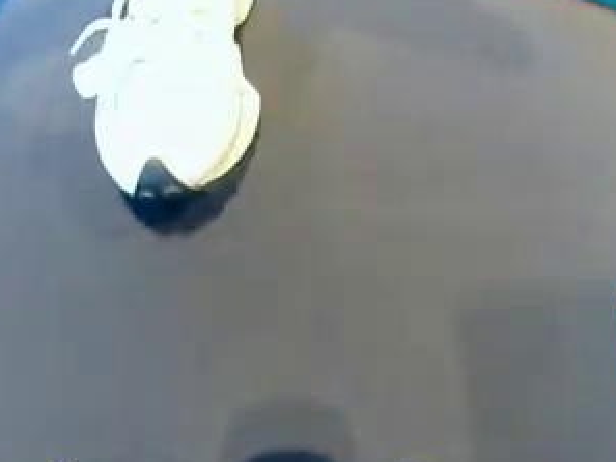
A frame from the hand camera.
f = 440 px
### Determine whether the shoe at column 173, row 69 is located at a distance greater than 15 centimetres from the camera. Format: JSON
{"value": true}

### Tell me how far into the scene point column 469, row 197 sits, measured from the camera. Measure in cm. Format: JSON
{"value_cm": 28.3}

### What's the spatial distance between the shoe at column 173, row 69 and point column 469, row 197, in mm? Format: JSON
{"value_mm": 202}

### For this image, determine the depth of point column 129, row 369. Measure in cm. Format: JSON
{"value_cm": 22.2}

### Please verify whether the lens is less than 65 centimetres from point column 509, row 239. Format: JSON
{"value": true}

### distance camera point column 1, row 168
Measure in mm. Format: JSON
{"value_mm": 288}

